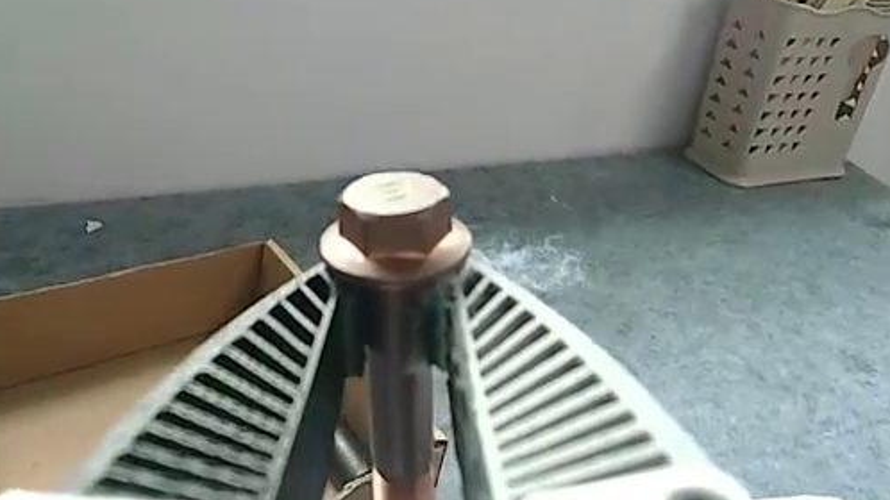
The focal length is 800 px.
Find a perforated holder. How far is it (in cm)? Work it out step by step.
Position in the image: (796, 72)
Edges: (770, 182), (815, 9)
Size in pixels = sqrt((815 - 770)**2 + (182 - 9)**2) = 179 px
Real size ~ 15.3 cm
Depth = focal length * real size / size in pixels = 800 * 15.3 / 179 = 68.4 cm
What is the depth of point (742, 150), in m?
0.660
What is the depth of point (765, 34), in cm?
63.0
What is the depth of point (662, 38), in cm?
65.9
